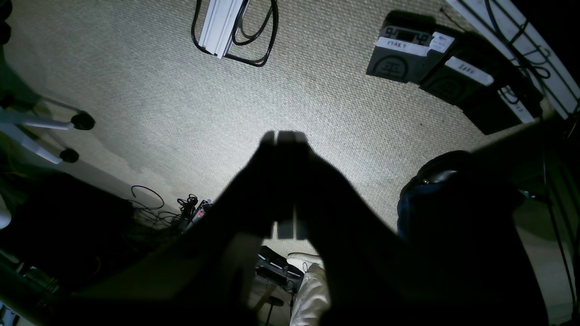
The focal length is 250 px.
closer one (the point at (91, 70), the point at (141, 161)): the point at (91, 70)
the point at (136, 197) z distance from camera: 149.8cm
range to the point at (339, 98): 65.4cm
